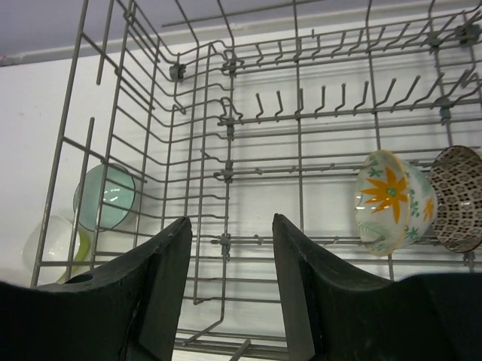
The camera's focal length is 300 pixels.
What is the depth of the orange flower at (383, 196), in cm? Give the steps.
Actual size: about 5.4 cm
Endpoints: (377, 212), (393, 173)
Size in the image = sqrt((393 - 377)^2 + (212 - 173)^2) = 42 px
Distance from the camera = focal length * actual size / size in the image = 300 * 5.4 / 42 = 38.6 cm
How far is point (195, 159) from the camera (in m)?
0.48
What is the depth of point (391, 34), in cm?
45.4
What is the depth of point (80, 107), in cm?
60.5
